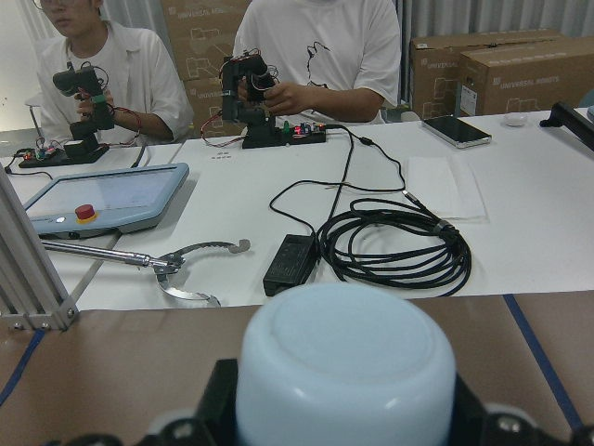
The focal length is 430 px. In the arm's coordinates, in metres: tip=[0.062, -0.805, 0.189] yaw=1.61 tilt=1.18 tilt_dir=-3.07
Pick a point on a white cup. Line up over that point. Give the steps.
White cup: pixel (345, 366)
Going straight down, the gripper lands at: (330, 378)
Offset right in the picture ~ 0.005 m
Offset up in the picture ~ -0.035 m, after correcting for the viewing angle (in raw pixels, the point is above the landing spot)
Picture right, in the arm's axes = (cos(yaw), sin(yaw)) = (cos(1.61), sin(1.61)) = (-0.039, 0.999)
Picture up, in the arm's axes = (-sin(yaw), cos(yaw)) = (-0.999, -0.039)
Move = offset right * picture right + offset up * picture up = 0.005 * (-0.039, 0.999) + (-0.035) * (-0.999, -0.039) = (0.035, 0.006) m
Goal = tip + move = (0.062, -0.805) + (0.035, 0.006) = (0.097, -0.799) m
Distance to move = sqrt(0.035**2 + 0.006**2) = 0.036 m
Lined up already (within 0.02 m)? 0.036 >= 0.02, so no
